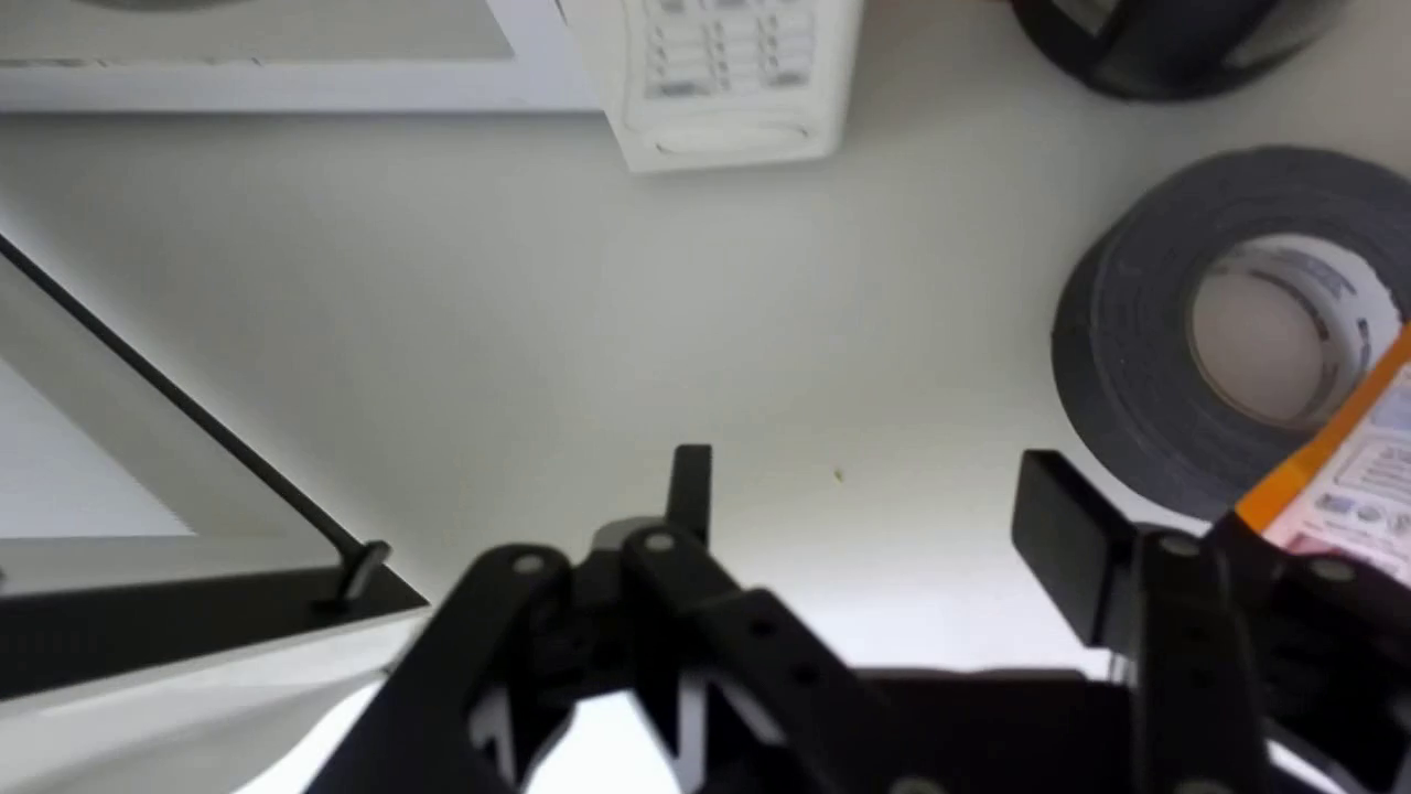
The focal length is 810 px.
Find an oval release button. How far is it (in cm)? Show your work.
Location: (692, 139)
Edge pixels: (655, 141), (806, 133)
Span in pixels = √((806 - 655)² + (141 - 133)²) = 151 px
True span ≈ 6.5 cm
Depth = focal length · true span / span in pixels = 810 · 6.5 / 151 = 34.9 cm
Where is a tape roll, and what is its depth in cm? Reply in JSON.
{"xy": [1231, 224], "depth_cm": 31.6}
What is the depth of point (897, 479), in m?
0.353
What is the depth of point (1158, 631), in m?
0.094
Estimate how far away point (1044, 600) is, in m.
0.342
